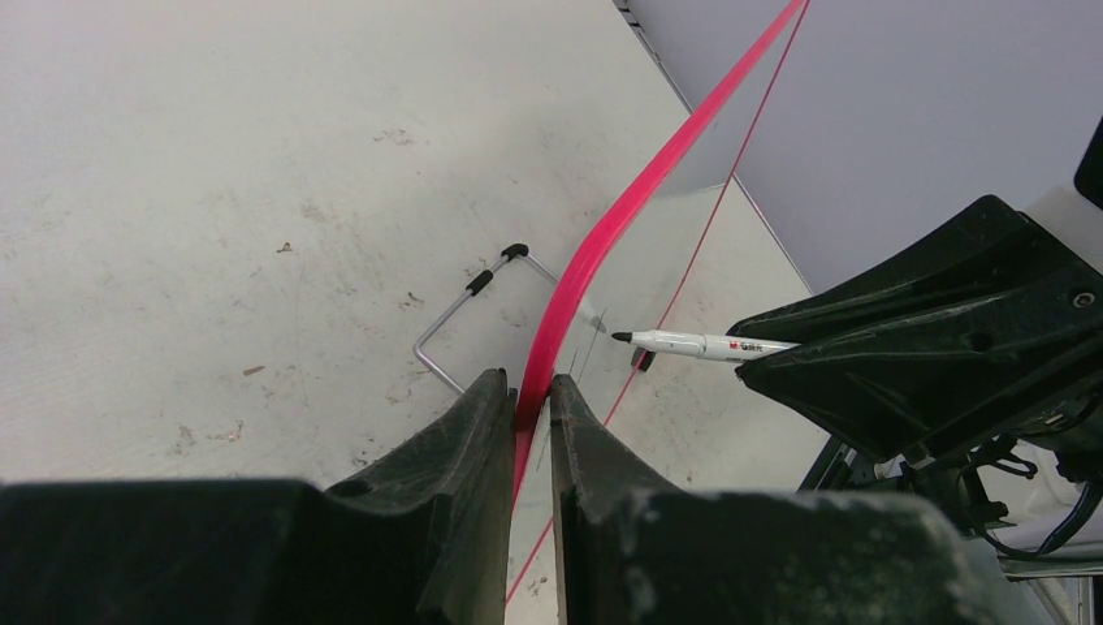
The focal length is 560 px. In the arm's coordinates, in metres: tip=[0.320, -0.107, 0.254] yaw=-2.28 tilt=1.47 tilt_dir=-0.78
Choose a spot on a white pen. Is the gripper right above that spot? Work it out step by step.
White pen: pixel (703, 345)
Spot straight below the gripper: (302, 535)
Gap right in the image ≈ 0.083 m
Gap up in the image ≈ 0.042 m
Image right, in the arm's axes = (cos(yaw), sin(yaw)) = (cos(-2.28), sin(-2.28)) = (-0.651, -0.759)
Image up, in the arm's axes = (-sin(yaw), cos(yaw)) = (0.759, -0.651)
Move = gap right · image right + gap up · image up = 0.083 · (-0.651, -0.759) + 0.042 · (0.759, -0.651) = (-0.022, -0.090) m
New position = tip + move = (0.320, -0.107) + (-0.022, -0.090) = (0.298, -0.197) m
Distance to move = √((-0.022)² + (-0.090)²) = 0.093 m
Lined up (within 0.02 m)? 0.093 ≥ 0.02, so no
